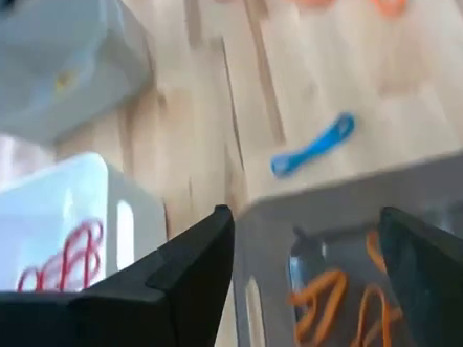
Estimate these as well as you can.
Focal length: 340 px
how far is the hand from the white basket seen at (5, 230) at the finger tips
Report lengths in millimeters. Return JSON.
Answer: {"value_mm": 358}
